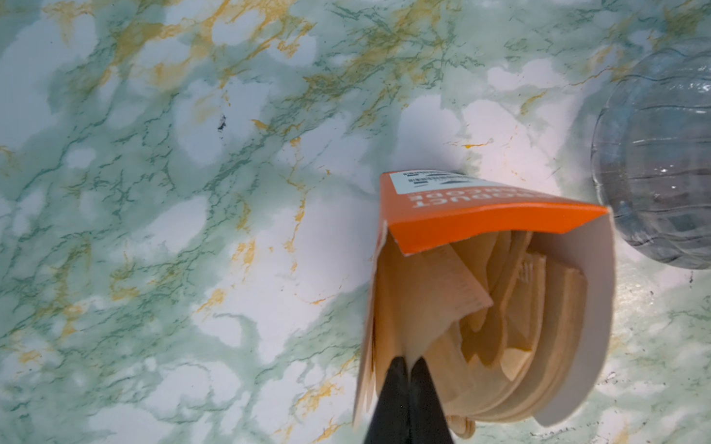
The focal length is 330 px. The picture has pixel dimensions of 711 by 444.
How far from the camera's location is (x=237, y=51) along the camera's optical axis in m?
0.19

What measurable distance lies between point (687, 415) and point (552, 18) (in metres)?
0.24

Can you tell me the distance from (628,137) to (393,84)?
4.76 inches

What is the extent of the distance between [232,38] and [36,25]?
112mm

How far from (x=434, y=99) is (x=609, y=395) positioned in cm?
19.9

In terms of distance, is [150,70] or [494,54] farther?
[150,70]

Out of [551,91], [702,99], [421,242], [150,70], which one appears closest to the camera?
[421,242]

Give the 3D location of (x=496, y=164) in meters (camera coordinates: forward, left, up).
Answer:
(0.175, -0.081, 0.031)

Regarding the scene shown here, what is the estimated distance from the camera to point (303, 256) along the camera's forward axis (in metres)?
0.20

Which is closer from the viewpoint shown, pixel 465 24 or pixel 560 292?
pixel 560 292

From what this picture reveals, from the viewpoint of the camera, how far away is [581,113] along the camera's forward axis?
162mm

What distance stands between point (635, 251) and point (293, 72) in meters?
0.22

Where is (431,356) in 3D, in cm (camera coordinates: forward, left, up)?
(11.6, -2.7, -4.3)

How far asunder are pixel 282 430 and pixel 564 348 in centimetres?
18.8

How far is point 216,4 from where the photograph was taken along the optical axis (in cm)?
18.6

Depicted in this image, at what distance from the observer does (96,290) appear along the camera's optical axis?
0.23m

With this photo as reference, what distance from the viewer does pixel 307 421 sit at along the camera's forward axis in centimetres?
22.2

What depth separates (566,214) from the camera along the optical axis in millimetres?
72

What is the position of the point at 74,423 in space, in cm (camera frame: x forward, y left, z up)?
(24.5, 16.9, -11.4)

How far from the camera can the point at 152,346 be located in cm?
22.9

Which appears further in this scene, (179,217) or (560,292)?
(179,217)

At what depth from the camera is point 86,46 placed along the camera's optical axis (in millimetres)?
202

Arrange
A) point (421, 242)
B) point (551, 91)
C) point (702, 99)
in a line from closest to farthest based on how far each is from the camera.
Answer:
point (421, 242) → point (702, 99) → point (551, 91)
